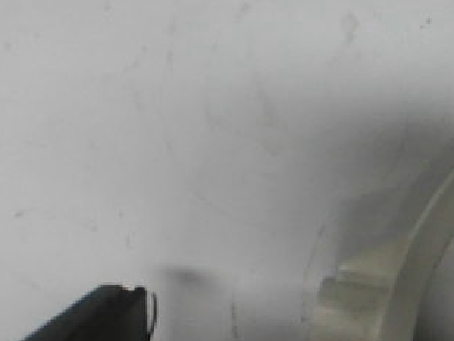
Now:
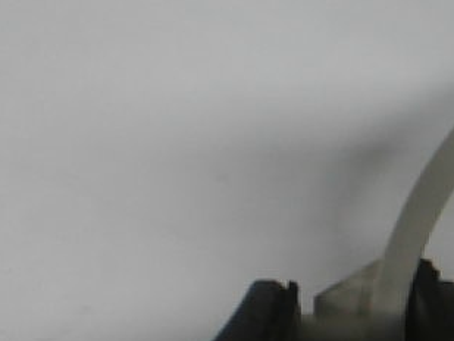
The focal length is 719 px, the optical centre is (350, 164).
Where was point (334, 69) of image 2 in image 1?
out of view
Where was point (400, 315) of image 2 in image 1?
moved
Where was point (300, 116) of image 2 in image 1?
out of view
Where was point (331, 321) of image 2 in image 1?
moved
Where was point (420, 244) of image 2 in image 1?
moved
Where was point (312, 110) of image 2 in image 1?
out of view
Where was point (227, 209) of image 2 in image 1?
out of view
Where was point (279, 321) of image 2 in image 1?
on the gripper
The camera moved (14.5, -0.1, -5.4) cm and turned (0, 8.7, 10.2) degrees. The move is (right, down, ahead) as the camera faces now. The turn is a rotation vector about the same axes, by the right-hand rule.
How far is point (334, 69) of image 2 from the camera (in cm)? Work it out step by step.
Match in image 1: out of view, so can't triangulate
Estimated depth ≈ 20.5 cm
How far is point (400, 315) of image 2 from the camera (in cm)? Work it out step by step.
Match in image 1: it moved, so can't triangulate
Estimated depth ≈ 11.7 cm
